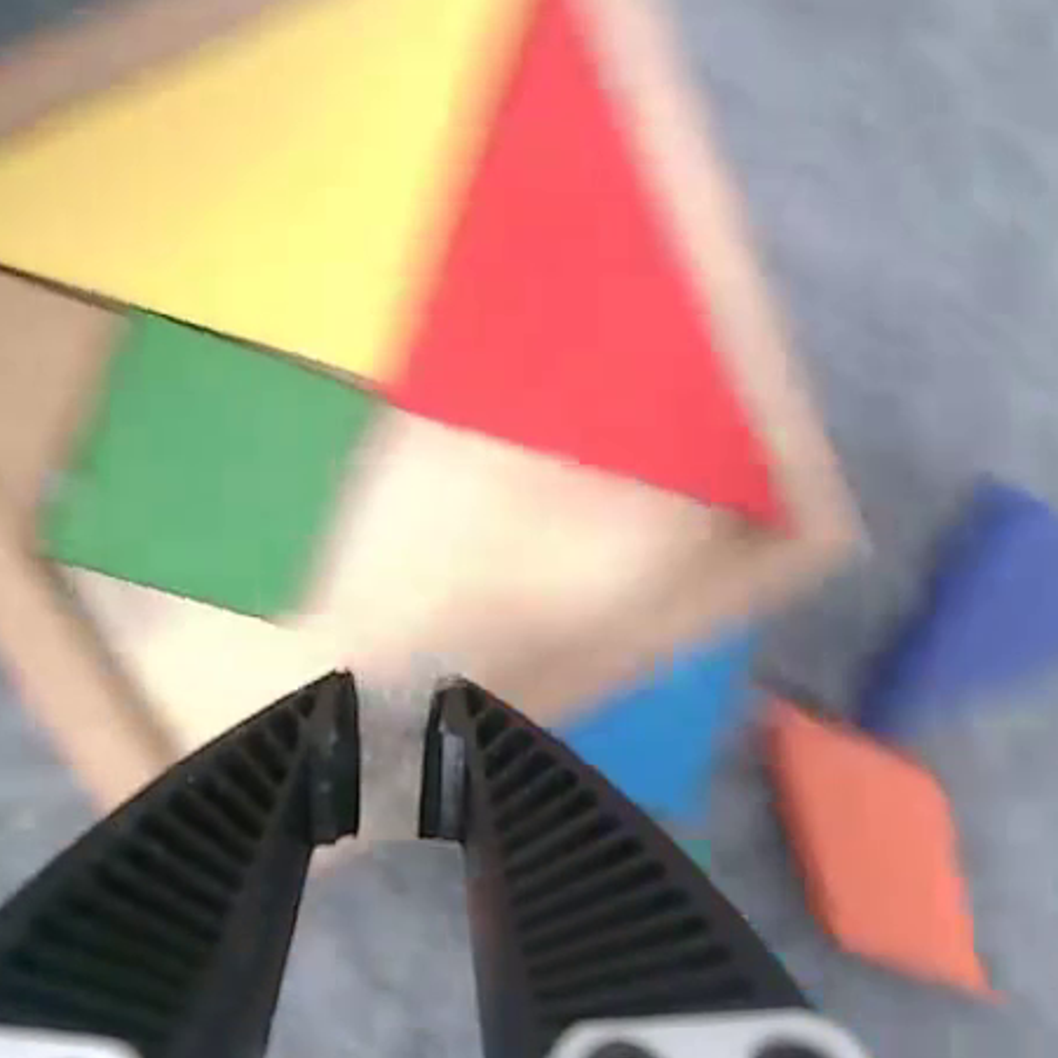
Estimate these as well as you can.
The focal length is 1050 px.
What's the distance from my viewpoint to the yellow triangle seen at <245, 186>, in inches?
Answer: 5.6 inches.
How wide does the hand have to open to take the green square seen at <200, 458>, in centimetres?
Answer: 3.5 centimetres.
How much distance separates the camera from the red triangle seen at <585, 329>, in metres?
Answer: 0.155 metres.
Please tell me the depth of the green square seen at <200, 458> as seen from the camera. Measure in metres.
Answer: 0.147 metres.
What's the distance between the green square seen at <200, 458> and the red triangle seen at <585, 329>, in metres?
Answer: 0.058 metres.
